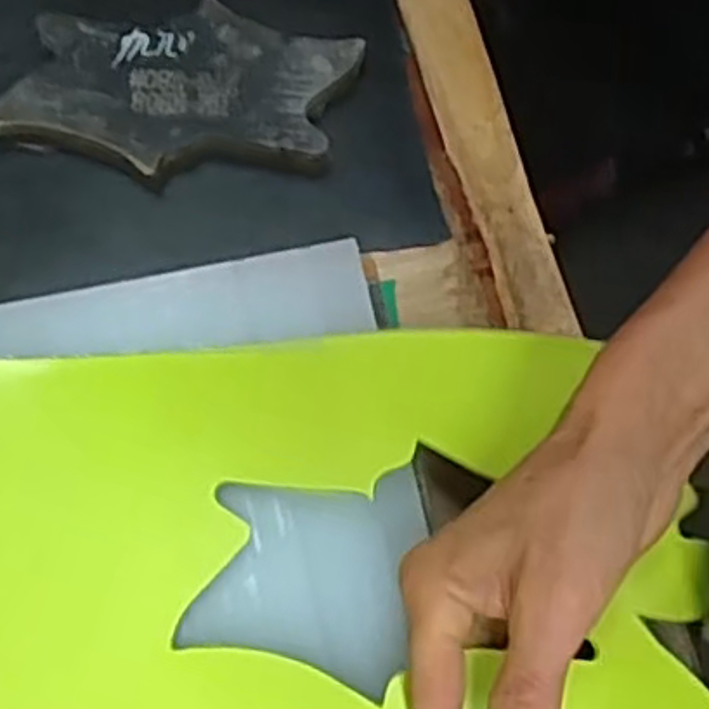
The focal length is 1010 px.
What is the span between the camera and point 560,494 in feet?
1.11

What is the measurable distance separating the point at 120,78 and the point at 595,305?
2.974ft

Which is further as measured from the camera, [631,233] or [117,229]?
[631,233]

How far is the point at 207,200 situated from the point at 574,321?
7.63 inches

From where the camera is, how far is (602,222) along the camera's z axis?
1.25m

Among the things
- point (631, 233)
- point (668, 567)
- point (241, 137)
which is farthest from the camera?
point (631, 233)

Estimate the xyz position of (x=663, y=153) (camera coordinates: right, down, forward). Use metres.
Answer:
(0.363, -0.237, 1.195)

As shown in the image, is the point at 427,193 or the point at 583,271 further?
the point at 583,271

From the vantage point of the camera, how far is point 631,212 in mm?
1259

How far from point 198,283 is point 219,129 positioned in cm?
9.1

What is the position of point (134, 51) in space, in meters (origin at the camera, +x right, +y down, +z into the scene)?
(-0.113, -0.155, 0.507)

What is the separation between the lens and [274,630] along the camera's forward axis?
0.41 m

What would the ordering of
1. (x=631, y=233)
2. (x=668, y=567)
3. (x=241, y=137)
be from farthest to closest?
(x=631, y=233) > (x=241, y=137) > (x=668, y=567)

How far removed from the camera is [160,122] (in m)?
0.50

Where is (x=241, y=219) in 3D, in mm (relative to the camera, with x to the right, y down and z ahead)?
(-57, -69, 511)

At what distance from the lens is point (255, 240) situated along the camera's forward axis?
1.668ft

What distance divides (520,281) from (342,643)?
19.7 centimetres

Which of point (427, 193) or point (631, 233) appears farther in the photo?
point (631, 233)

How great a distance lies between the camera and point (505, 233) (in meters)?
0.51

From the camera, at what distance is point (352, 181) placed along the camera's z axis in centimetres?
52.1

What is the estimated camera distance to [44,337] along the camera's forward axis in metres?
0.44

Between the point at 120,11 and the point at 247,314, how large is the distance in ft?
0.72

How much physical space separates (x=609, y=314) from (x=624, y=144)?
244 millimetres
